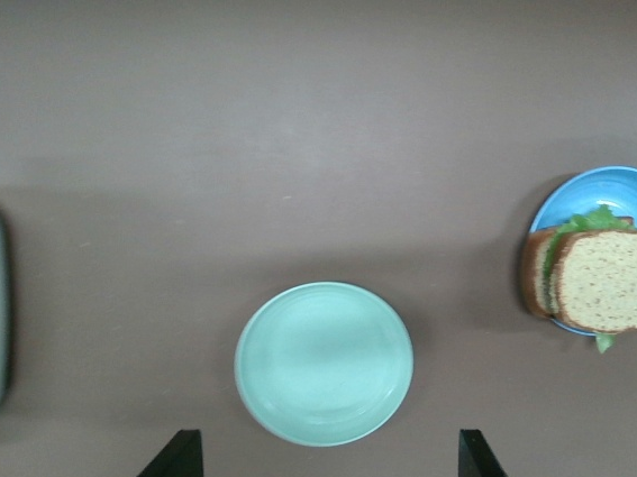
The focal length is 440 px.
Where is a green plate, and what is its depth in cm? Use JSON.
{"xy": [325, 359], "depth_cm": 51.3}
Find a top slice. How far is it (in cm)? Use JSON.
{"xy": [611, 277], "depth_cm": 44.9}
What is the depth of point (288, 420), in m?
0.517
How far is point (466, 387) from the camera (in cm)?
54.3
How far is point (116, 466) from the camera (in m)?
0.522
